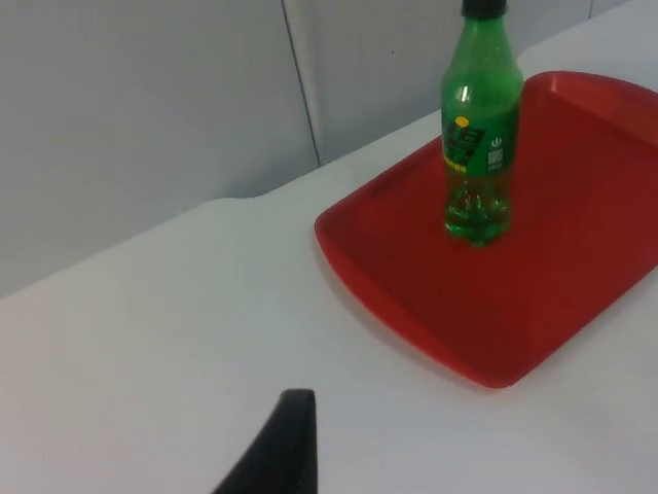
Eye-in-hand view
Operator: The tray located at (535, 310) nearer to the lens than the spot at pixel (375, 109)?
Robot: yep
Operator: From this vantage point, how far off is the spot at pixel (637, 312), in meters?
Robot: 0.531 m
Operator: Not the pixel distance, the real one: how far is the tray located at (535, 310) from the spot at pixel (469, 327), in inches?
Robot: 2.3 in
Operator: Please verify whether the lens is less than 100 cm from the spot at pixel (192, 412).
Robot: yep
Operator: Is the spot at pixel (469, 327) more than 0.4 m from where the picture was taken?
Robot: yep
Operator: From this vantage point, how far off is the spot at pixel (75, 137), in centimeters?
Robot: 57.8 cm
